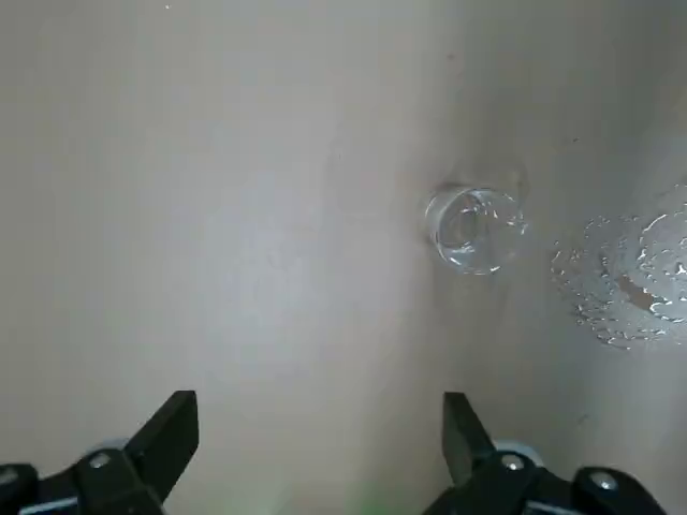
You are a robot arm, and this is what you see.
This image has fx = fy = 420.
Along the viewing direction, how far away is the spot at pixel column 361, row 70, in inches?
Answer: I'd estimate 20.5 in.
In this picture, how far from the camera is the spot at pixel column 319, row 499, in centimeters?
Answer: Its depth is about 65.6 cm.
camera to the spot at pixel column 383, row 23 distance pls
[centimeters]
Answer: I'd say 50.7 cm.
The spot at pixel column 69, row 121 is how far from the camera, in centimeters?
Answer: That's 55.0 cm.
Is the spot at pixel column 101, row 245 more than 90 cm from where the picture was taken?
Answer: no
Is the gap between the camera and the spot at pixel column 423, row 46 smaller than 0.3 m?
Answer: no
